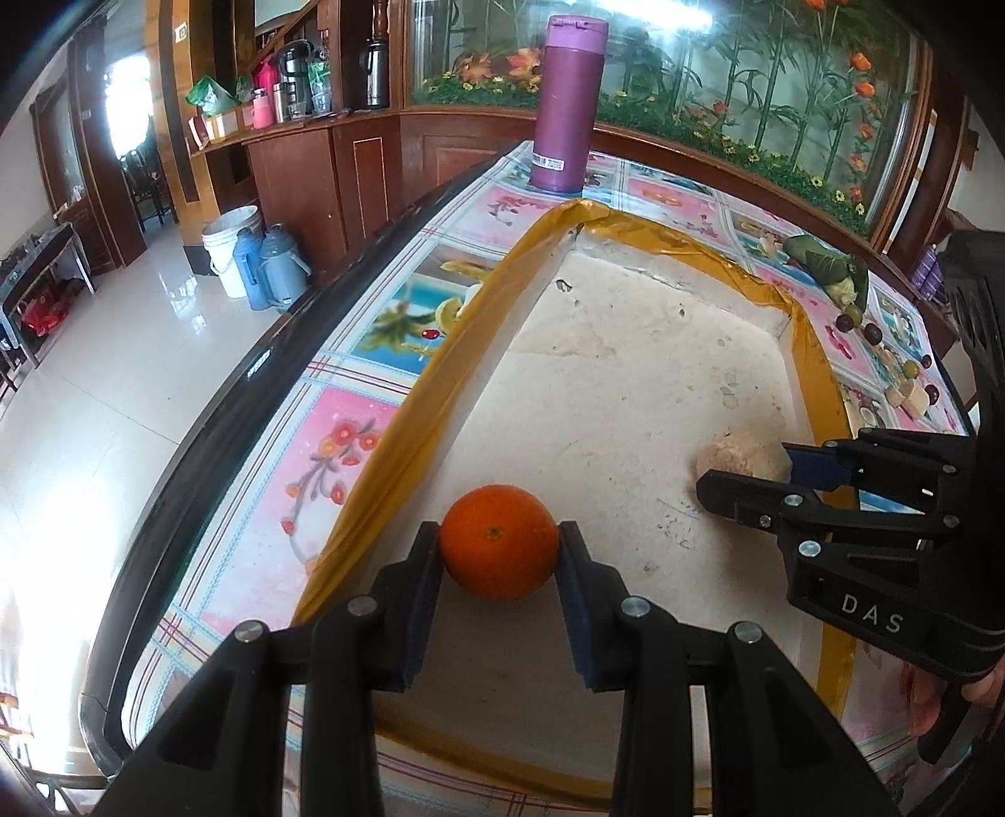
With only the camera's flash as light, would the purple flask at 556,140 receive less flash light than the orange at 497,534?
[A] yes [B] no
=> A
If you swept your eyes down from the top edge of the picture, which of the purple flask at 556,140 or the orange at 497,534 would you come to first?
[A] the orange [B] the purple flask
=> B
